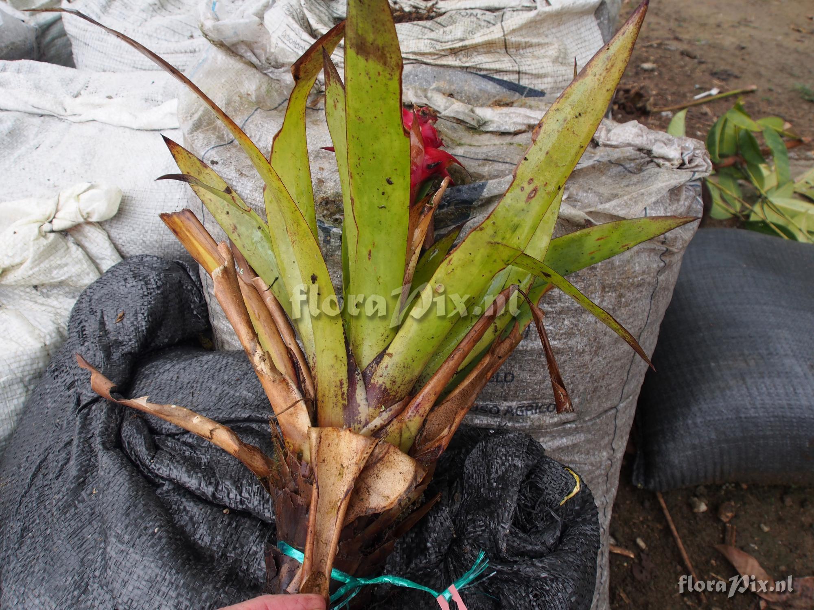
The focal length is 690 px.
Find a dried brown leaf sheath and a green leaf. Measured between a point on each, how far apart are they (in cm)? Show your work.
Dried brown leaf sheath: at (187, 423), depth ≈ 49.9 cm
Green leaf: at (342, 156), depth ≈ 46.0 cm
Difference in the image plane ≈ 21.7 cm
Depth difference = 49.9 - 46.0 = 3.9 cm
Straight-line distance = sqrt(difference in the image plane^2 + depth difference^2) = sqrt(21.7^2 + 3.9^2) = 22.0 cm
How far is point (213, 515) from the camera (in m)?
0.545
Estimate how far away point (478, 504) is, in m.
0.531
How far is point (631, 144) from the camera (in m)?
0.724
